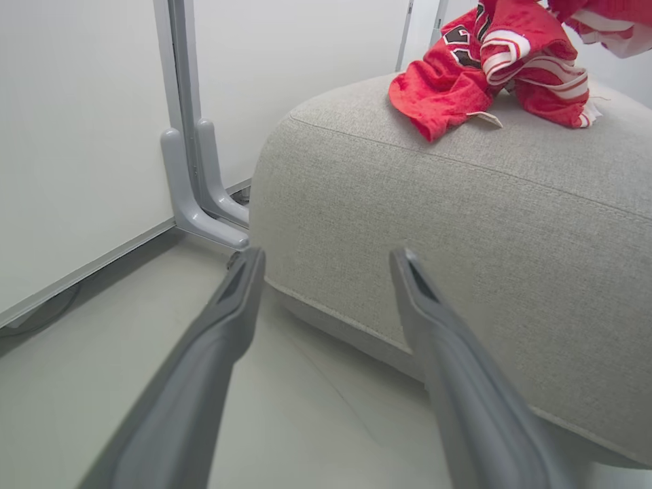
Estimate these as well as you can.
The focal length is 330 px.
**Give me the depth of the spot at pixel 396,29. Tell me briefly.**
Approximately 125.0 cm.

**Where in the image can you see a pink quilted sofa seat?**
I don't see the pink quilted sofa seat anywhere in the frame.

**Which has the larger depth value, the spot at pixel 630,39 or the spot at pixel 333,27? Tell me briefly.**
The spot at pixel 333,27 sits farther back.

